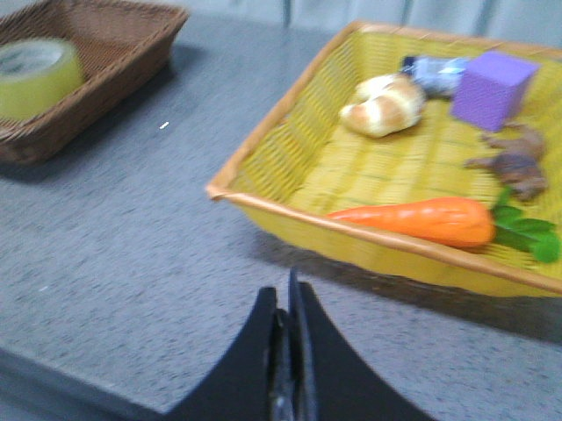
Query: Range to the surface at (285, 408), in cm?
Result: Roughly 9.6 cm.
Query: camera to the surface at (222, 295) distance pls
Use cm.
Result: Somewhere near 34.4 cm.
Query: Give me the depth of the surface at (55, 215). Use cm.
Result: That's 41.3 cm.
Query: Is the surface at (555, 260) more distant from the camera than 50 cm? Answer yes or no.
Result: no
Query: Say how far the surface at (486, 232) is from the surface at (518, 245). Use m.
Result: roughly 0.034 m
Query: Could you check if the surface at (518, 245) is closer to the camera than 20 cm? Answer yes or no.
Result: no
